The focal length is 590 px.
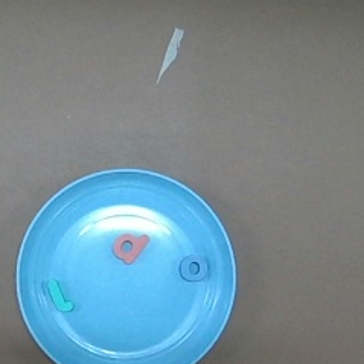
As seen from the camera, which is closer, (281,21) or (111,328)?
(111,328)

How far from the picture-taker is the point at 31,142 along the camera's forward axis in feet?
1.80

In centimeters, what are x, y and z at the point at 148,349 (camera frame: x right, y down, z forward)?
(-3.1, 15.6, 53.8)

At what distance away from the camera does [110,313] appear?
0.54 m

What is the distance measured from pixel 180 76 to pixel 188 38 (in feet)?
0.12

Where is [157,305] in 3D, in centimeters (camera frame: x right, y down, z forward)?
(-2.3, 11.5, 54.5)

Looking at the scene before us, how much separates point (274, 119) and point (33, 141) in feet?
0.75

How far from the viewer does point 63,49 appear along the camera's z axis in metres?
0.56

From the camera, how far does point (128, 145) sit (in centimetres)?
56.1

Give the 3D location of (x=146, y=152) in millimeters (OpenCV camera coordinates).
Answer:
(-34, -26, 563)

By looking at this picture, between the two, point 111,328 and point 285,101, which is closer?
point 111,328

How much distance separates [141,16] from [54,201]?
0.630 ft

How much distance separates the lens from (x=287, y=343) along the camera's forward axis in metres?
0.57

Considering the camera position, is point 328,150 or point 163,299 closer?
point 163,299

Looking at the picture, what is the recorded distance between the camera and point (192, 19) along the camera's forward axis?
580mm

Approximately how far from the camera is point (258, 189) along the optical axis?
22.67 inches

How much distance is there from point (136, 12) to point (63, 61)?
0.08 meters

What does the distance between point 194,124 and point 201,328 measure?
0.624ft

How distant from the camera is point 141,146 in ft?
1.85

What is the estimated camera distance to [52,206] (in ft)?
1.73

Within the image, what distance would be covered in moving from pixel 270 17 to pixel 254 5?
0.060ft
